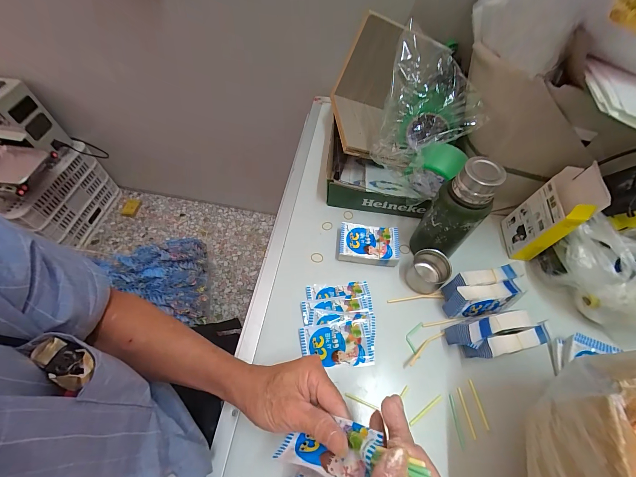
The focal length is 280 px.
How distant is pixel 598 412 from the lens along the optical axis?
22.2cm

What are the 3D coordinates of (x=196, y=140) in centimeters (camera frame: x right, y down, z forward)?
(-45.6, -36.6, 106.2)

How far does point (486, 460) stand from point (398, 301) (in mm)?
228

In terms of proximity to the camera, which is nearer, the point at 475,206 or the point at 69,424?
the point at 69,424

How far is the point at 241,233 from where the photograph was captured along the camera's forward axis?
1.315m

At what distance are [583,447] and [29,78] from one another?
171.2 cm

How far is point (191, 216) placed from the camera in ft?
4.409

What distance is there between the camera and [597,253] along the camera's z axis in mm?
434

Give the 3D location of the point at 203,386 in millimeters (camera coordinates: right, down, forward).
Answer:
(-124, 160, 308)

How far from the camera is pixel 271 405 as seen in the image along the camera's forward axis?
0.275 m

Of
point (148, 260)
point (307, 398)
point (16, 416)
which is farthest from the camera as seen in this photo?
point (148, 260)

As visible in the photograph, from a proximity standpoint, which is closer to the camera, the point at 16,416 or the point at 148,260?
the point at 16,416

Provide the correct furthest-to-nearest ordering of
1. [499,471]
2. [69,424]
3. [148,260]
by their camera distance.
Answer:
1. [148,260]
2. [499,471]
3. [69,424]

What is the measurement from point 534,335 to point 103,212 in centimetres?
163.2

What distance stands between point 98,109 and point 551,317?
1516mm

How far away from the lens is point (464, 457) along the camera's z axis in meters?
0.381

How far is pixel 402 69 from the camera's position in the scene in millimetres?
475

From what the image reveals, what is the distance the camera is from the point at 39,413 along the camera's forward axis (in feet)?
0.569

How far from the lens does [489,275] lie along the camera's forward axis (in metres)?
0.429

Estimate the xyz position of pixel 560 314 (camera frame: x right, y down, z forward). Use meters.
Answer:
(0.429, 0.134, 0.502)

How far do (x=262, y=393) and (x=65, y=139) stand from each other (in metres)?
1.354

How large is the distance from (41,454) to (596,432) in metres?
0.381

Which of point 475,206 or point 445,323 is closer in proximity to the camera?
point 475,206
